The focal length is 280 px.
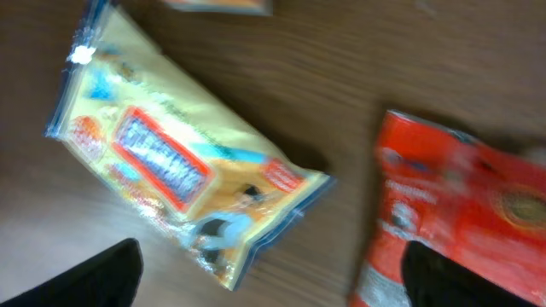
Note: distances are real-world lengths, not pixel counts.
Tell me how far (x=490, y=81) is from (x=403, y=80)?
5.1 centimetres

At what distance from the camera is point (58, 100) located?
0.936 feet

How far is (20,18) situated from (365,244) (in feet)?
1.294

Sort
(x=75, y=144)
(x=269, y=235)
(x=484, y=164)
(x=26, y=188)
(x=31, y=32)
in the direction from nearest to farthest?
(x=484, y=164)
(x=269, y=235)
(x=75, y=144)
(x=31, y=32)
(x=26, y=188)

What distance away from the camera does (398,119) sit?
0.177 m

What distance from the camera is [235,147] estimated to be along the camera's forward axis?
0.641 ft

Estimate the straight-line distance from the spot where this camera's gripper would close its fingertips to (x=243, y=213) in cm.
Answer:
10.6

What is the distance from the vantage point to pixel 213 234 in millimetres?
206

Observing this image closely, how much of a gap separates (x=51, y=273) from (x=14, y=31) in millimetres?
282

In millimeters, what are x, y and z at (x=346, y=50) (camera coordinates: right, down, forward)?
(54, -72, 195)

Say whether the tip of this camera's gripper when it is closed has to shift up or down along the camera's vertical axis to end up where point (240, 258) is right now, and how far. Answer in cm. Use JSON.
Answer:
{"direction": "down", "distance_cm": 4.5}

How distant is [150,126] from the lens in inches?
8.31

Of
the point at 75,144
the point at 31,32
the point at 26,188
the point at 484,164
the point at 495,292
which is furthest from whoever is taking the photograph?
the point at 26,188

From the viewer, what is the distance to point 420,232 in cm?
16.3

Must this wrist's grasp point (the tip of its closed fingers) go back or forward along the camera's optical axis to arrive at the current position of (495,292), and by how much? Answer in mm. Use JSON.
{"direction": "back", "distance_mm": 34}

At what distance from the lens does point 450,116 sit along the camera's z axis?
18.3cm

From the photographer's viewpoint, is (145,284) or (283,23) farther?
(145,284)

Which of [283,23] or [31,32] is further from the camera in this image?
[31,32]

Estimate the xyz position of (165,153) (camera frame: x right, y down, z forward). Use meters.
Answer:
(-0.080, 0.000, 0.211)

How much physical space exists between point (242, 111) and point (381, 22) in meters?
0.119

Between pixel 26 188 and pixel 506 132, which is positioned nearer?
pixel 506 132

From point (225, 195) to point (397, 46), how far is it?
6.19 inches

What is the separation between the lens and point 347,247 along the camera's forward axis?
0.221 metres

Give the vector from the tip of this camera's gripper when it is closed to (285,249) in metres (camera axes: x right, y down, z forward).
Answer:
(0.013, 0.048, 0.143)

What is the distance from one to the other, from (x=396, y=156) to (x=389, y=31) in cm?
8.4

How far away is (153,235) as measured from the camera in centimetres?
28.0

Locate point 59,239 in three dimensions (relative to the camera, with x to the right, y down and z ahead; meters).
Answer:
(-0.250, 0.103, 0.325)
